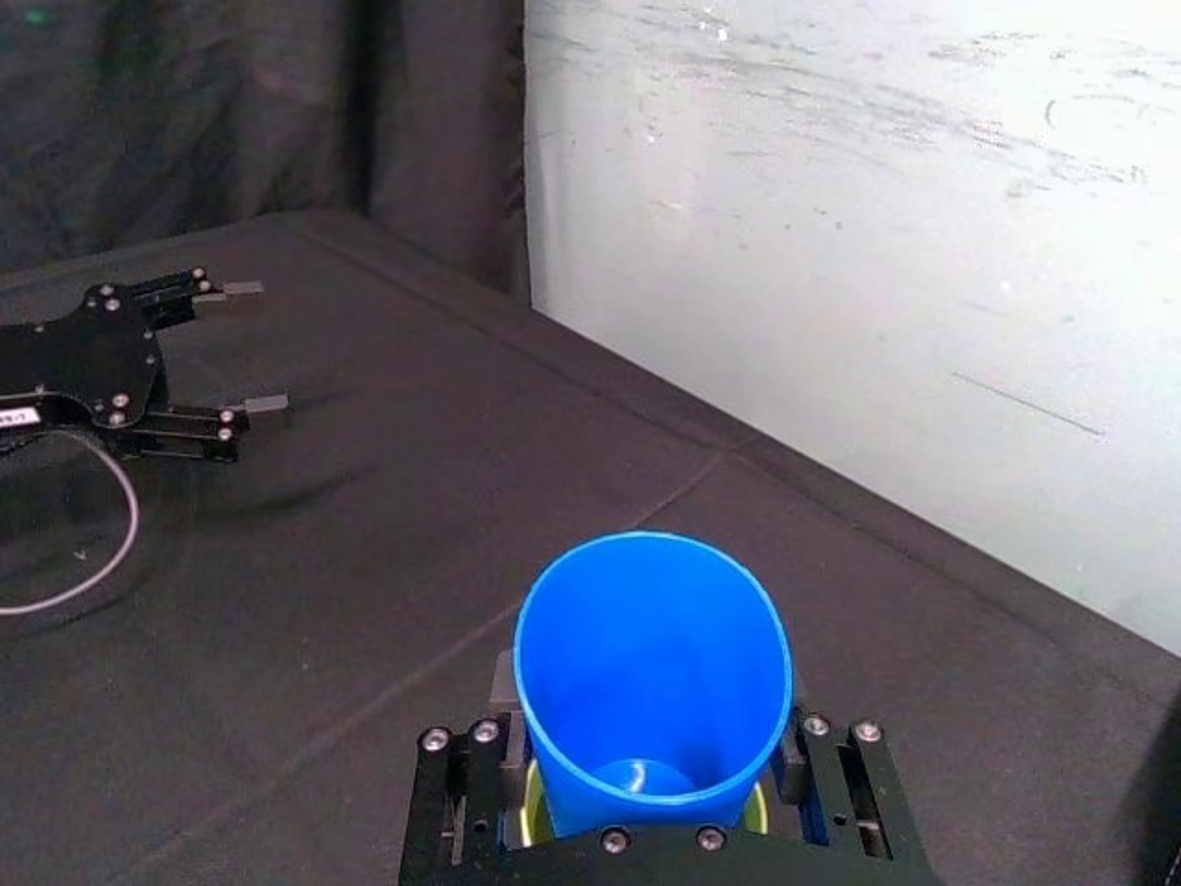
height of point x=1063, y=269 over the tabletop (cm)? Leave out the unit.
6.8

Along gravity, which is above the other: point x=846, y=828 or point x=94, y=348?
point x=846, y=828

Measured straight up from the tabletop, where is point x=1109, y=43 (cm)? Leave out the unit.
21.2

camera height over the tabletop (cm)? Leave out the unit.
28.2

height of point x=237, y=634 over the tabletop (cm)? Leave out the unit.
0.0

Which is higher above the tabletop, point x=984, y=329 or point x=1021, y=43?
point x=1021, y=43

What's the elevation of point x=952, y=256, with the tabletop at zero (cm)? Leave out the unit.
5.1

